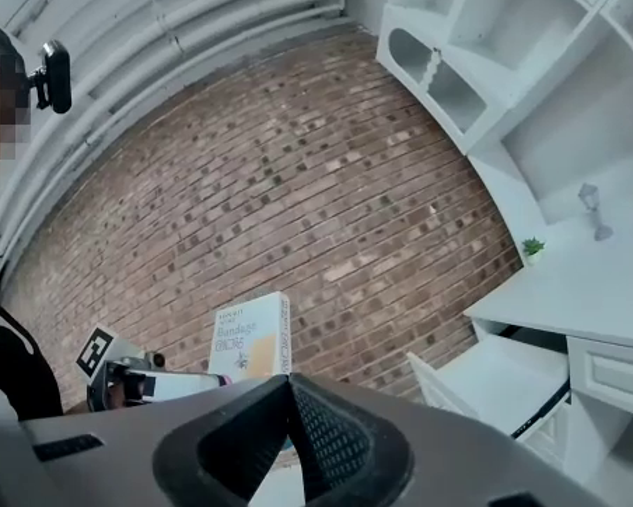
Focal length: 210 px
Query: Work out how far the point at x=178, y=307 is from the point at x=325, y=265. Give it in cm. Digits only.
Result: 67.3
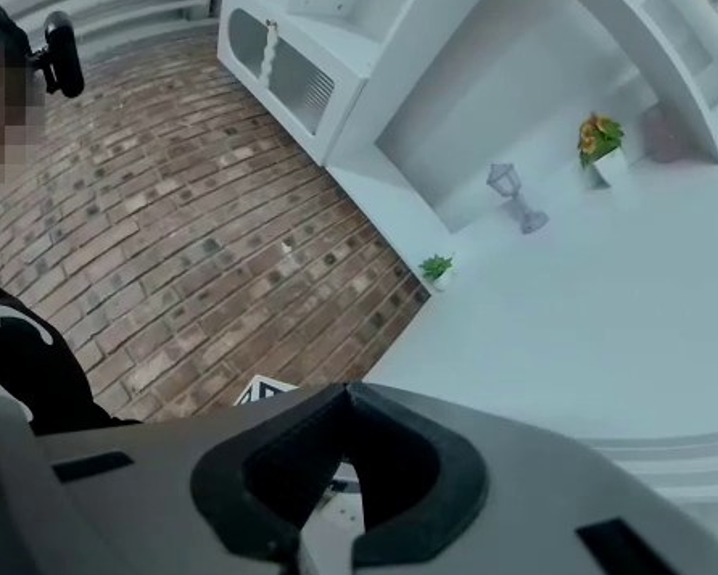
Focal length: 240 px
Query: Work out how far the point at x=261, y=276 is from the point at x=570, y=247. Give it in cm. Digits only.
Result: 70.1
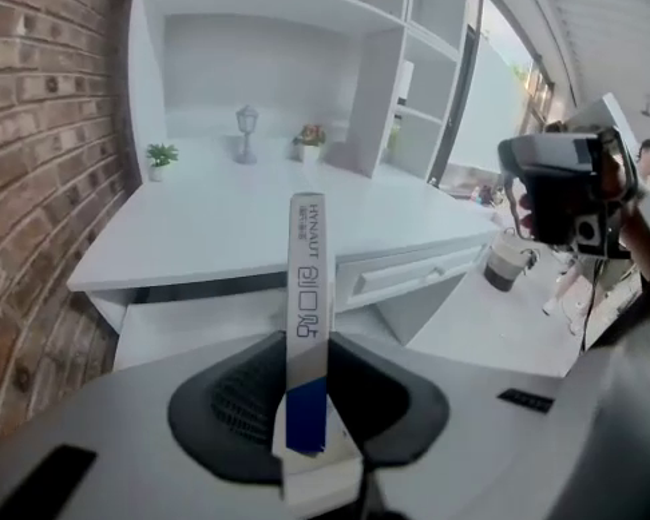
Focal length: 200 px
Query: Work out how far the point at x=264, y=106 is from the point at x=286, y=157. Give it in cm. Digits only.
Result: 21.8
